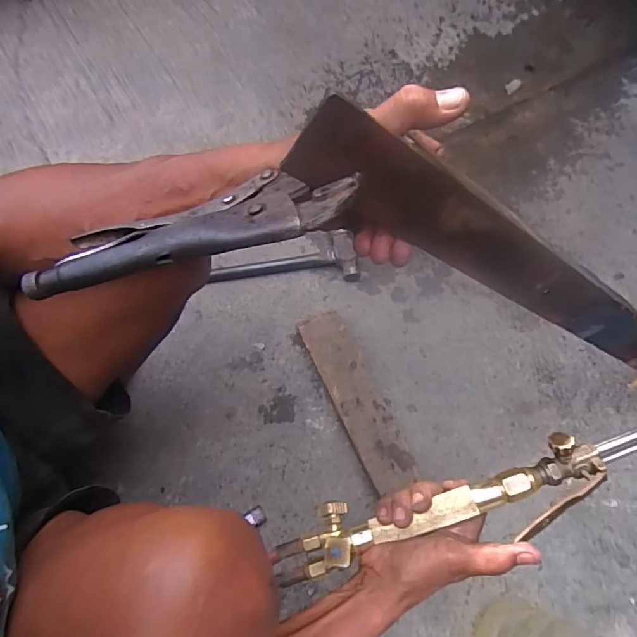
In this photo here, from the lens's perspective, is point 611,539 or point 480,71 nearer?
point 611,539

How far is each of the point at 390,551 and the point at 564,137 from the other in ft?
2.81

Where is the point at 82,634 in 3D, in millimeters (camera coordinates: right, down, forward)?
(-126, 169, 241)

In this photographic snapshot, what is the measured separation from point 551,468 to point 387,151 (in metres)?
0.34

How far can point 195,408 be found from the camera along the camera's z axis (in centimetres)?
68.2

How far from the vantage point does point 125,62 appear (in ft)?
3.10

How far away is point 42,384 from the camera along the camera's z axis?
16.84 inches

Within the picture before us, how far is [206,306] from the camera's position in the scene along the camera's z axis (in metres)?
0.75

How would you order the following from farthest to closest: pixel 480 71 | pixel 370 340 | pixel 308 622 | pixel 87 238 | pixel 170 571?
pixel 480 71, pixel 370 340, pixel 308 622, pixel 87 238, pixel 170 571

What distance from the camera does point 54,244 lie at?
1.088 feet

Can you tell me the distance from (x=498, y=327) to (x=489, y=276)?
415 mm

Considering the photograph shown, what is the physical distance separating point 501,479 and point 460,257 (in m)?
0.23

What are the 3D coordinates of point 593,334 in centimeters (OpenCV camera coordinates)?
(26.8, 1.6, 44.1)

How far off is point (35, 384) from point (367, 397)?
404 mm

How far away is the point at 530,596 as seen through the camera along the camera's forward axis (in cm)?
57.3

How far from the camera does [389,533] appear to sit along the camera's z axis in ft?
1.41

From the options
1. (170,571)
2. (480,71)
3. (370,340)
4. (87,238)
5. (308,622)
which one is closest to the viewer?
(170,571)

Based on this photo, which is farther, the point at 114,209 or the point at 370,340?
the point at 370,340

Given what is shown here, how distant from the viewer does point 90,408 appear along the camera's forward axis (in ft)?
1.48

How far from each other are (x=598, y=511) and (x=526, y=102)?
0.77m

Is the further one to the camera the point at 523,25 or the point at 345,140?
the point at 523,25

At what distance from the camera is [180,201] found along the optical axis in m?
0.32

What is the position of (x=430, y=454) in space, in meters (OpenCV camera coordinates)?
(0.161, 0.195, 0.650)
